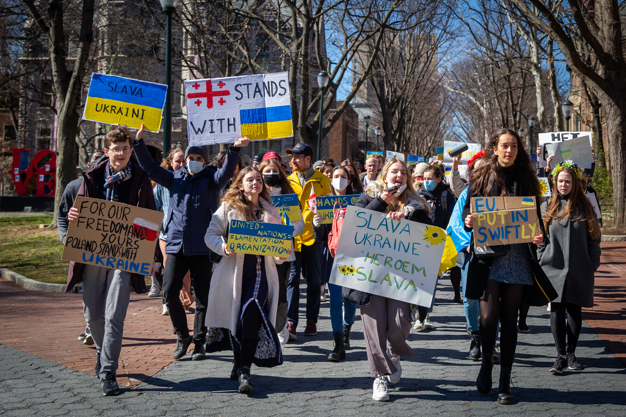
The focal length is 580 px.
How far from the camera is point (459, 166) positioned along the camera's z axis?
1026 cm

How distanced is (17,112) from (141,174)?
49544 mm

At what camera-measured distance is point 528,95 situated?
47094 mm

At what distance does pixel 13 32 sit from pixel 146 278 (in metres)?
18.4

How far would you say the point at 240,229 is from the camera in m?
4.83

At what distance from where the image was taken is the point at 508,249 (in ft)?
15.4

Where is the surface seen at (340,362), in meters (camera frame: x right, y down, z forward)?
(0.26, 1.51, 5.71)

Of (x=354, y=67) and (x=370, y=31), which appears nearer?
(x=370, y=31)

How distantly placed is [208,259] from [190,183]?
0.77 metres

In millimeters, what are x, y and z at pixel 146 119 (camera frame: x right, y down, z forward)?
(-1747, -935, 6129)

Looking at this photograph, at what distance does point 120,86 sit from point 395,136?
26837 millimetres

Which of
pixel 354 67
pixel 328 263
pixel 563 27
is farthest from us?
pixel 354 67

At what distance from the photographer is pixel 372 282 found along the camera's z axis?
186 inches

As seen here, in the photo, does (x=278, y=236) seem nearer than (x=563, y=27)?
Yes

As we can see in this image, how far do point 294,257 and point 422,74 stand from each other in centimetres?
2625

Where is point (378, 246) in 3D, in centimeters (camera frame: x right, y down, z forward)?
(54, 31, 482)

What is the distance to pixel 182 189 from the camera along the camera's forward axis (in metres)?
5.71

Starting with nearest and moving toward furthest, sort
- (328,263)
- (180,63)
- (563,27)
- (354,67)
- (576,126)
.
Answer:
(328,263)
(563,27)
(180,63)
(354,67)
(576,126)

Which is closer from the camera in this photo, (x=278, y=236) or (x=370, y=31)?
(x=278, y=236)

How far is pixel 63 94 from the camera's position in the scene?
16.8 m

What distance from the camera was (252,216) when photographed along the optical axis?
512 centimetres

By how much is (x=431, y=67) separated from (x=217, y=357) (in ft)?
96.2

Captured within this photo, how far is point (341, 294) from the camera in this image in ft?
19.3
